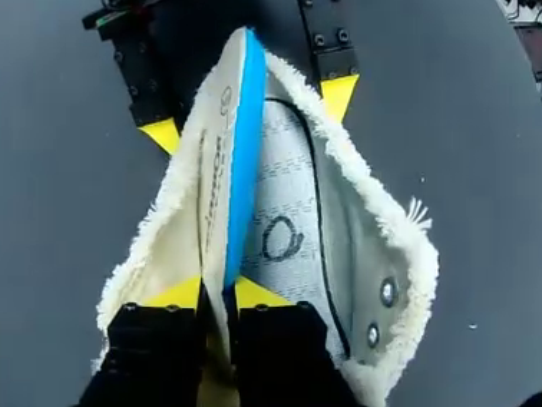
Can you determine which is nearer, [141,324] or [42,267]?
[141,324]

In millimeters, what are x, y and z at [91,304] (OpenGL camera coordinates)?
(-126, -78, -183)

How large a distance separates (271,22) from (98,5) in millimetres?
157

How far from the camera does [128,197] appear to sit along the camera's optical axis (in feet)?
0.603

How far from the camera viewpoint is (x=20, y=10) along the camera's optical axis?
0.636 feet

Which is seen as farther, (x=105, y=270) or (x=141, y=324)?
(x=105, y=270)

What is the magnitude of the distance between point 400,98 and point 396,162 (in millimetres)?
44

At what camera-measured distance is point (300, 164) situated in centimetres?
15.7

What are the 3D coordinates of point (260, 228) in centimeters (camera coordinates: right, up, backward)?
(-0.6, -1.3, -16.1)

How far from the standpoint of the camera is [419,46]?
181 mm

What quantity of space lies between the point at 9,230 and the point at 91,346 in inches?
4.81

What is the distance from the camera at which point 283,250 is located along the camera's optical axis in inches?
6.27

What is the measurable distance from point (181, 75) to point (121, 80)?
1.87 inches

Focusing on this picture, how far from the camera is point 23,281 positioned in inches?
7.29

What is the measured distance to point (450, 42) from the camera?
0.592ft

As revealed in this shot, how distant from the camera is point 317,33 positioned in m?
0.121

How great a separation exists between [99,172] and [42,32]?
169 millimetres

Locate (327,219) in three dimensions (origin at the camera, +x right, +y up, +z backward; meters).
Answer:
(0.029, -0.009, -0.153)

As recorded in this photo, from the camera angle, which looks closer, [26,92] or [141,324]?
[141,324]

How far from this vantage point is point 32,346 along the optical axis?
184 millimetres

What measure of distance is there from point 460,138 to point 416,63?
60 millimetres
